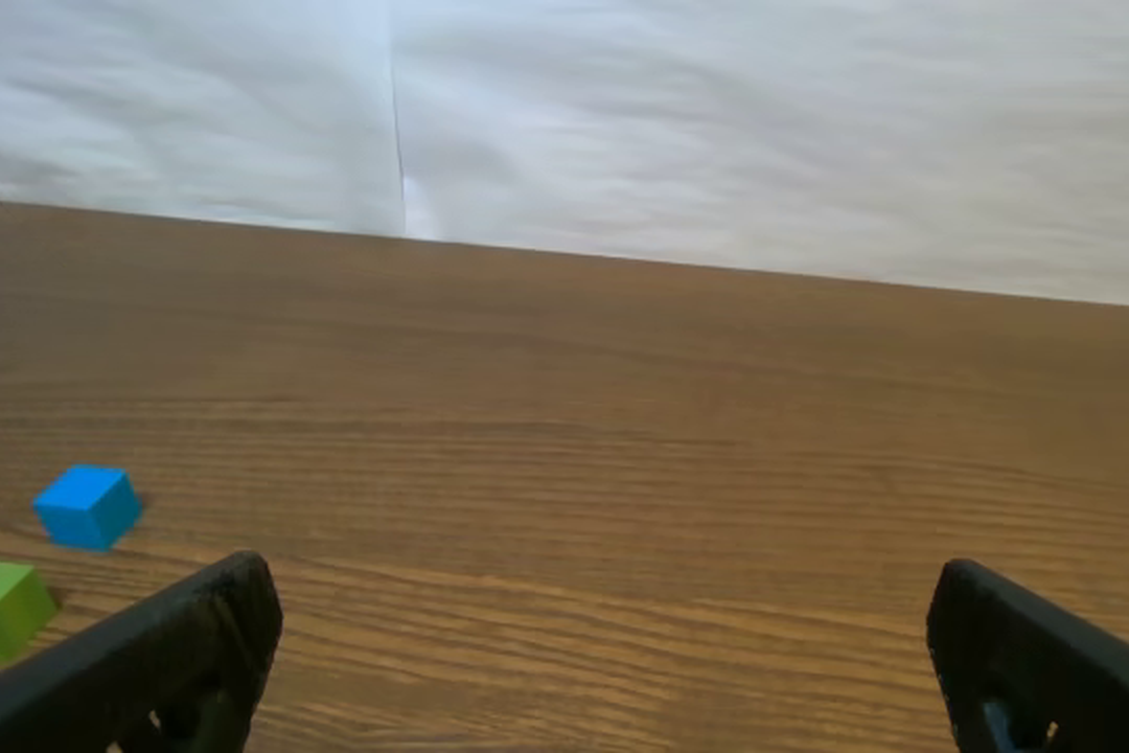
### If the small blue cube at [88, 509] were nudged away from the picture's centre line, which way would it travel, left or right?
left

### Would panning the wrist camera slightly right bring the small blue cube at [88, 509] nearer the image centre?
no

